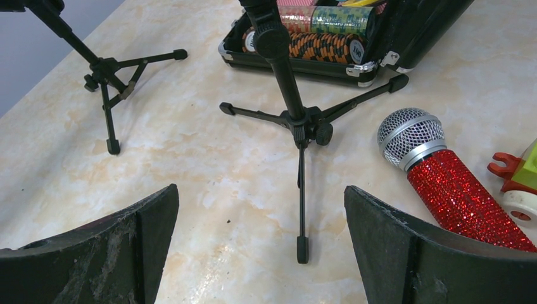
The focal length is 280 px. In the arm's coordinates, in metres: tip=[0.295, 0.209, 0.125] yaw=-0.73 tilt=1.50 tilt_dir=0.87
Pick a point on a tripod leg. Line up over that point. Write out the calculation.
Tripod leg: at (303, 242)
Where the gripper would land: (299, 245)
Gap right in the image ≈ 0.004 m
Gap up in the image ≈ 0.002 m
Image right, in the arm's axes = (cos(yaw), sin(yaw)) = (cos(-0.73), sin(-0.73)) = (0.745, -0.667)
Image up, in the arm's axes = (-sin(yaw), cos(yaw)) = (0.667, 0.745)
Move = gap right × image right + gap up × image up = 0.004 × (0.745, -0.667) + 0.002 × (0.667, 0.745) = (0.004, -0.001) m
Goal = tip + move = (0.295, 0.209) + (0.004, -0.001) = (0.299, 0.208) m
Length of the move = √(0.004² + (-0.001)²) = 0.004 m
Lined up to begin with (within 0.02 m)? 0.004 < 0.02, so yes
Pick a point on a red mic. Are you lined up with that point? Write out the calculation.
Red mic: at (467, 212)
Where the gripper would land: (299, 245)
Gap right in the image ≈ 0.119 m
Gap up in the image ≈ 0.003 m
Image right, in the arm's axes = (cos(yaw), sin(yaw)) = (cos(-0.73), sin(-0.73)) = (0.745, -0.667)
Image up, in the arm's axes = (-sin(yaw), cos(yaw)) = (0.667, 0.745)
Move = gap right × image right + gap up × image up = 0.119 × (0.745, -0.667) + 0.003 × (0.667, 0.745) = (0.091, -0.077) m
Goal = tip + move = (0.295, 0.209) + (0.091, -0.077) = (0.386, 0.132) m
Length of the move = √(0.091² + (-0.077)²) = 0.119 m
Lined up (within 0.02 m)? 0.119 ≥ 0.02, so no
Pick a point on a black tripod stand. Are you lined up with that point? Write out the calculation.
Black tripod stand: at (306, 120)
Where the gripper would land: (299, 245)
Gap right in the image ≈ 0.021 m
Gap up in the image ≈ 0.102 m
Image right, in the arm's axes = (cos(yaw), sin(yaw)) = (cos(-0.73), sin(-0.73)) = (0.745, -0.667)
Image up, in the arm's axes = (-sin(yaw), cos(yaw)) = (0.667, 0.745)
Move = gap right × image right + gap up × image up = 0.021 × (0.745, -0.667) + 0.102 × (0.667, 0.745) = (0.084, 0.062) m
Goal = tip + move = (0.295, 0.209) + (0.084, 0.062) = (0.379, 0.271) m
Length of the move = √(0.084² + 0.062²) = 0.104 m
Lined up (within 0.02 m)? 0.104 ≥ 0.02, so no
